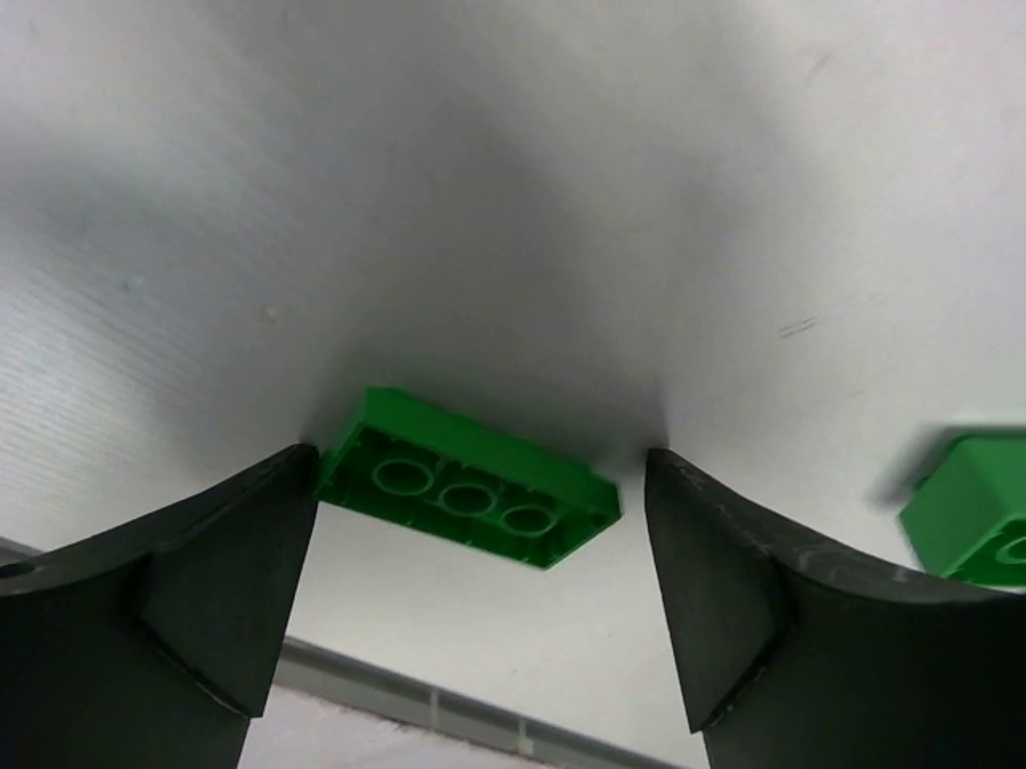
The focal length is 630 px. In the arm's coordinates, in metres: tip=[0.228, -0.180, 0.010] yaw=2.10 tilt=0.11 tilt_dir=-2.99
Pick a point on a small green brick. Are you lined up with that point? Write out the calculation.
Small green brick: pixel (419, 465)
Where the gripper would land: (478, 461)
Error right in the picture ≈ -0.012 m
Error up in the picture ≈ 0.012 m
Picture right, in the arm's axes = (cos(yaw), sin(yaw)) = (cos(2.10), sin(2.10)) = (-0.505, 0.863)
Picture up, in the arm's axes = (-sin(yaw), cos(yaw)) = (-0.863, -0.505)
Move = error right · picture right + error up · picture up = -0.012 · (-0.505, 0.863) + 0.012 · (-0.863, -0.505) = (-0.004, -0.016) m
Goal = tip + move = (0.228, -0.180) + (-0.004, -0.016) = (0.224, -0.196) m
Distance to move = √((-0.004)² + (-0.016)²) = 0.016 m
Lined up (within 0.02 m)? 0.016 < 0.02, so yes
